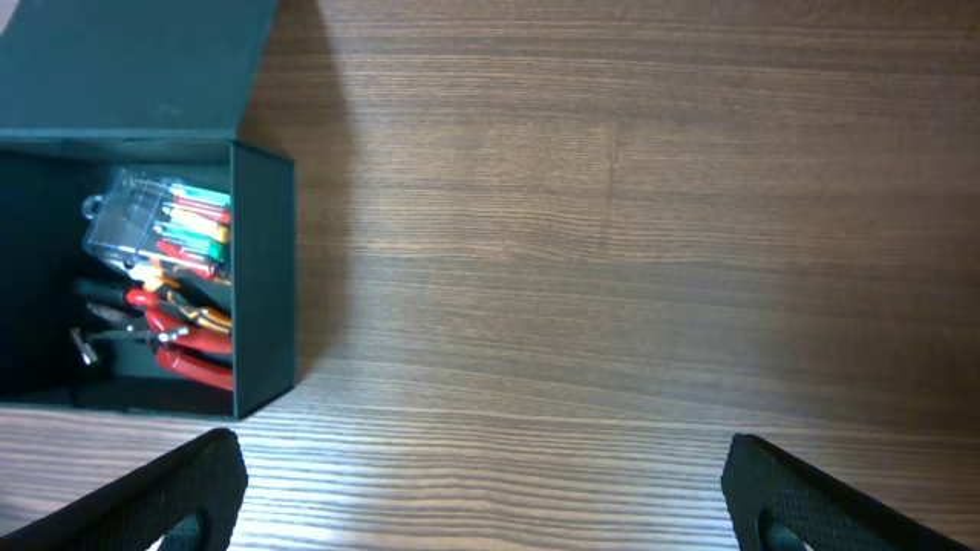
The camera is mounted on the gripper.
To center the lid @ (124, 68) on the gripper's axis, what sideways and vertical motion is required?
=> 0.244 m to the left / 0.060 m up
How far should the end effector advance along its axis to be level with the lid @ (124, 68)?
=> 0.284 m
